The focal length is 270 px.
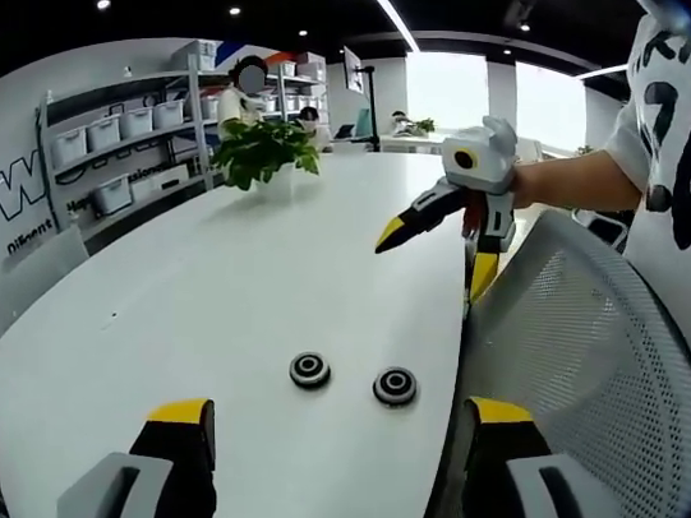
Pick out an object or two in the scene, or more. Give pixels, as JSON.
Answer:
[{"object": "wall", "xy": [12, 185]}]

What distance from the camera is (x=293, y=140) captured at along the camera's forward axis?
31.65 inches

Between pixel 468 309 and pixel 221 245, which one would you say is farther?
pixel 221 245

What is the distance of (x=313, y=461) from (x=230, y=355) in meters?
0.18

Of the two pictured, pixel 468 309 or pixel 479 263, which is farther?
pixel 468 309

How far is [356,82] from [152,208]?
216.8 centimetres

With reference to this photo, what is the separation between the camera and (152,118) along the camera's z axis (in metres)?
1.63

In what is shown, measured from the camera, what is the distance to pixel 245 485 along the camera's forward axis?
16.8 cm

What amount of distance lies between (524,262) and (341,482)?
30.0 cm

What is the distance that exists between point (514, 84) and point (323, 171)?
15.343 ft

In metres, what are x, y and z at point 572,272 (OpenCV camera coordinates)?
(0.214, 0.007, 0.191)

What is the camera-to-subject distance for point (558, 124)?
328.2cm

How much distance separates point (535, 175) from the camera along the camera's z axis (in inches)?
10.55

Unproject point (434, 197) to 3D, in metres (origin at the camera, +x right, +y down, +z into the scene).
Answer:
(0.102, -0.073, 0.297)

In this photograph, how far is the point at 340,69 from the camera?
4.44m

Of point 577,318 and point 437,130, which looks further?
point 437,130

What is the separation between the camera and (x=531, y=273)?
253 millimetres

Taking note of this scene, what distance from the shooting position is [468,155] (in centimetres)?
24.5
